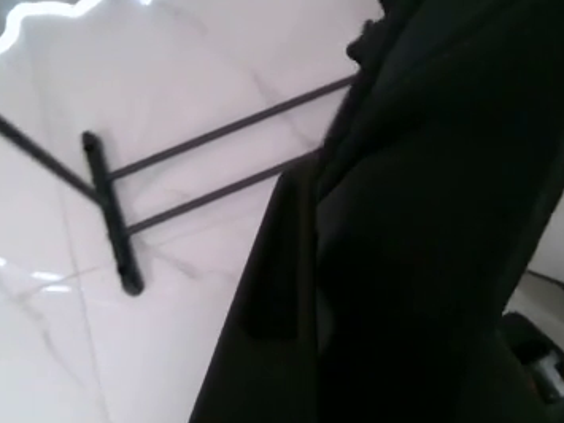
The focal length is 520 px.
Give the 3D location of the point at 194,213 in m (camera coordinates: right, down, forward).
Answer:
(-0.189, 0.005, 1.141)

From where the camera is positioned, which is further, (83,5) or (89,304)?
(83,5)

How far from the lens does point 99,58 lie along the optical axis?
1.285 meters

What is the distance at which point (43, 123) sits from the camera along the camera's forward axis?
124.0 cm

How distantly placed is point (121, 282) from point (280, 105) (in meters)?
0.525

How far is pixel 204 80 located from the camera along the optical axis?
1.246 m

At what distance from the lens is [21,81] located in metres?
1.280

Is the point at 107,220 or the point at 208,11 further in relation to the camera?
the point at 208,11

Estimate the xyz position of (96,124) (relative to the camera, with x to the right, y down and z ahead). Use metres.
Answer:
(-0.438, -0.205, 1.230)

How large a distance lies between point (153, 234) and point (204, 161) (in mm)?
198

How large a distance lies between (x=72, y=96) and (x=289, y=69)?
1.741 ft

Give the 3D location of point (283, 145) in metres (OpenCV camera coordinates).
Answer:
(0.005, -0.151, 1.181)

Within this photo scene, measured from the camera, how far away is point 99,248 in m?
1.132

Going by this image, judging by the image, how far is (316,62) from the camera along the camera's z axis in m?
1.237

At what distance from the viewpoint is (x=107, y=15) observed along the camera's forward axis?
1322mm

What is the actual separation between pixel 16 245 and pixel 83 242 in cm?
15.0

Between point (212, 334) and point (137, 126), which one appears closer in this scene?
point (212, 334)

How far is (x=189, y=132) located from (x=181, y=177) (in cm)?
11.1

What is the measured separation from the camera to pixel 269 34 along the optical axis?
127.2cm

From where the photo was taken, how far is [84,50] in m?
1.295

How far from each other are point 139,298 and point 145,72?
54.7cm
